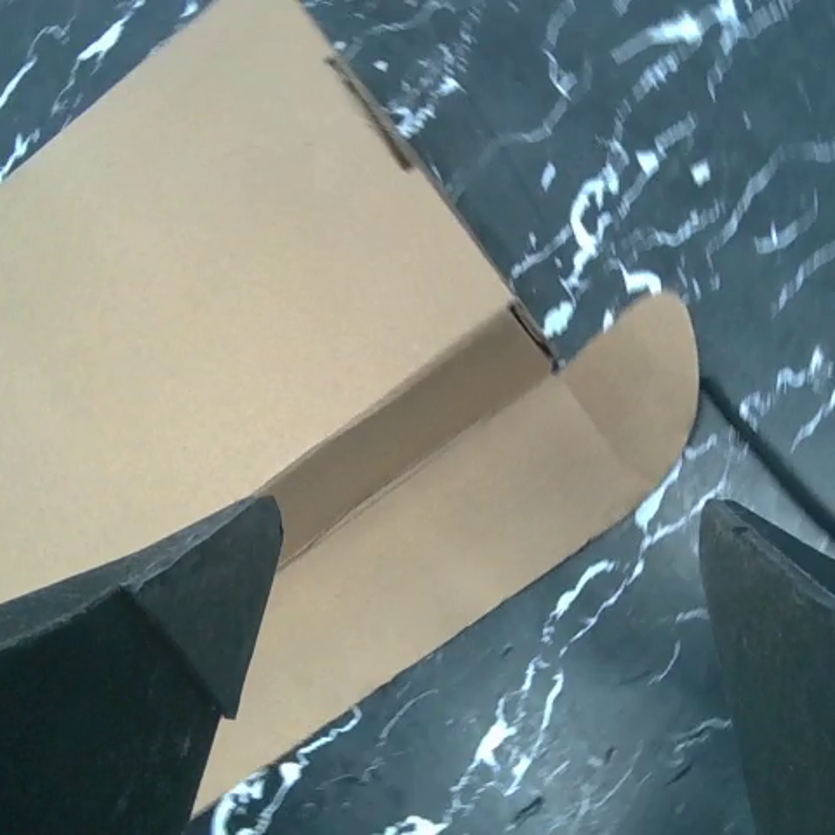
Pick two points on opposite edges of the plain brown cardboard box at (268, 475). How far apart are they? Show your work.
True size ≈ 24.5 cm
Edge pixels: (15, 174), (422, 657)
Size in the image = √((422 - 15)² + (657 - 174)²) = 632 px
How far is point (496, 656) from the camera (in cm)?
26.2
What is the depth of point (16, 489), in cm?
25.7
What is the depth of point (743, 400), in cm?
25.6
